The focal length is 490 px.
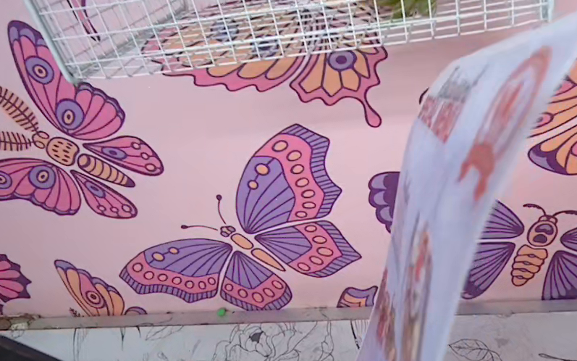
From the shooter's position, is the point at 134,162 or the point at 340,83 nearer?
the point at 340,83

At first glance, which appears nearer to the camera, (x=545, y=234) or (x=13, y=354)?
(x=13, y=354)

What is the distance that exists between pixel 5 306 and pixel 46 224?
178mm

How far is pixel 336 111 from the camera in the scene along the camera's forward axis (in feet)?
1.567

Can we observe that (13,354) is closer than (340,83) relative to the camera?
Yes

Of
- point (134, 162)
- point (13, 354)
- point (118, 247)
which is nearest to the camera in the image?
point (13, 354)

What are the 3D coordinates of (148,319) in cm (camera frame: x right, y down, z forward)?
(-17.0, 16.8, 66.9)

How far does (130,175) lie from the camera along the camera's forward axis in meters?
0.588

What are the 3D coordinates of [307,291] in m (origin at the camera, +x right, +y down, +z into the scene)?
(0.027, 0.126, 0.597)

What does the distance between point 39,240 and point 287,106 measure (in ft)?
1.230

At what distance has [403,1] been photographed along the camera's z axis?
0.279 meters

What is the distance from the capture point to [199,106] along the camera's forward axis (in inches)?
20.48

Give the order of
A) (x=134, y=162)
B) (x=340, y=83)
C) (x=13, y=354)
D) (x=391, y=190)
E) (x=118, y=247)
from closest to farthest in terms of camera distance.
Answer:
(x=13, y=354) < (x=340, y=83) < (x=391, y=190) < (x=134, y=162) < (x=118, y=247)

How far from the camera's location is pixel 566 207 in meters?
0.448

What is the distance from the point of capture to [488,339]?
1.525ft

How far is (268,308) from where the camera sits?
62.8 centimetres

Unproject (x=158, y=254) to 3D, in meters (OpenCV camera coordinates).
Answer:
(-0.147, 0.086, 0.635)

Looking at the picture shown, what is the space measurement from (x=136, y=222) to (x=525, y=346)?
1.486ft

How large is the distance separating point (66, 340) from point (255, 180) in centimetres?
32.4

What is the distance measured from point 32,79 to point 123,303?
0.910ft

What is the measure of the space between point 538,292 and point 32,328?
2.126 feet

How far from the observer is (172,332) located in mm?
618

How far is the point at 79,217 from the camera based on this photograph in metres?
0.639
